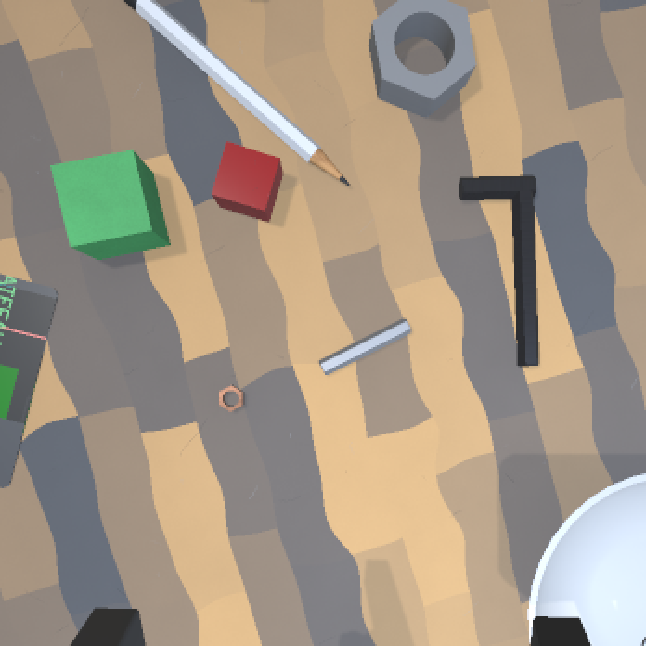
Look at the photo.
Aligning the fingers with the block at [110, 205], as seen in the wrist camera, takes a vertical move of 0.042 meters up.
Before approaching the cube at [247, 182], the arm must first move 0.050 meters left and 0.048 meters up.
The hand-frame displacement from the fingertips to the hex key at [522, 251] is 0.062 meters right, 0.019 meters up and 0.203 meters forward.
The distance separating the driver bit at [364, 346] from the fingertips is 0.183 meters.
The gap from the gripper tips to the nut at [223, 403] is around 0.183 meters.
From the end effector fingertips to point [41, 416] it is 0.218 meters.
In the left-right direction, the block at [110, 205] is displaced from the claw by 0.098 meters left.
